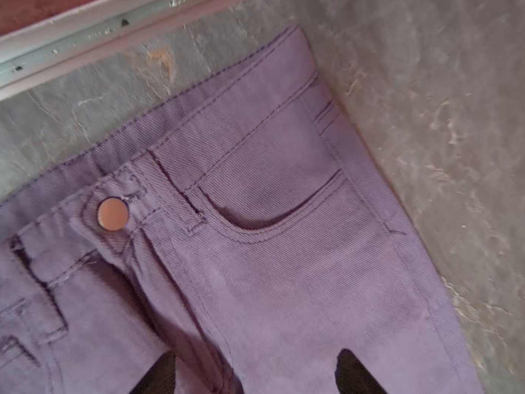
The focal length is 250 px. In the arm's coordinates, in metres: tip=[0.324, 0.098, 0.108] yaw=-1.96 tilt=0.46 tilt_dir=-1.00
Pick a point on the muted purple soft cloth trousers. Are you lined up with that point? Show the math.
Muted purple soft cloth trousers: at (265, 264)
Going straight down, the gripper lands at: (223, 285)
Gap right in the picture ≈ 0.031 m
Gap up in the picture ≈ 0.013 m
Picture right, in the arm's axes = (cos(yaw), sin(yaw)) = (cos(-1.96), sin(-1.96)) = (-0.379, -0.925)
Picture up, in the arm's axes = (-sin(yaw), cos(yaw)) = (0.925, -0.379)
Move = gap right × picture right + gap up × picture up = 0.031 × (-0.379, -0.925) + 0.013 × (0.925, -0.379) = (0.000, -0.034) m
Goal = tip + move = (0.324, 0.098) + (0.000, -0.034) = (0.324, 0.064) m
Distance to move = √(0.000² + (-0.034)²) = 0.034 m
Lined up (within 0.02 m)? 0.034 ≥ 0.02, so no
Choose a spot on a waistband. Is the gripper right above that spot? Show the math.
Waistband: at (190, 130)
Going straight down, the gripper lands at: (223, 285)
Gap right in the picture ≈ -0.020 m
Gap up in the picture ≈ 0.097 m
Picture right, in the arm's axes = (cos(yaw), sin(yaw)) = (cos(-1.96), sin(-1.96)) = (-0.379, -0.925)
Picture up, in the arm's axes = (-sin(yaw), cos(yaw)) = (0.925, -0.379)
Move = gap right × picture right + gap up × picture up = -0.020 × (-0.379, -0.925) + 0.097 × (0.925, -0.379) = (0.097, -0.018) m
Goal = tip + move = (0.324, 0.098) + (0.097, -0.018) = (0.421, 0.080) m
Distance to move = √(0.097² + (-0.018)²) = 0.099 m
Lined up (within 0.02 m)? 0.099 ≥ 0.02, so no
